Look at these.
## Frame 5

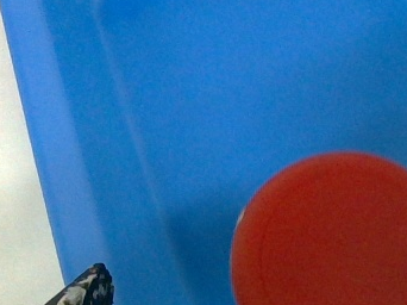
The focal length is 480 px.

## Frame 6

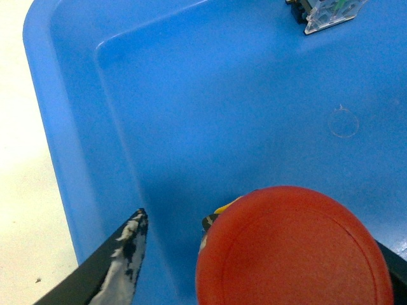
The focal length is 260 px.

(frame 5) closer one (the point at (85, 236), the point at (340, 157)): The point at (340, 157).
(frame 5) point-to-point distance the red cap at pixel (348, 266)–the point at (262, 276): 1.4 cm.
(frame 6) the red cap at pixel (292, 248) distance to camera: 5.4 cm.
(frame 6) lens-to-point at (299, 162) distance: 13.0 cm.
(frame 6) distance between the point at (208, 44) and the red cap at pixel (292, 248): 13.3 cm.
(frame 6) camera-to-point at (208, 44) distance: 15.3 cm.
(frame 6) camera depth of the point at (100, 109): 13.7 cm.
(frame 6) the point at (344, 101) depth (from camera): 13.8 cm.
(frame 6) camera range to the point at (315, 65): 14.5 cm.
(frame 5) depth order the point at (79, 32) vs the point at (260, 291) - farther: The point at (79, 32).
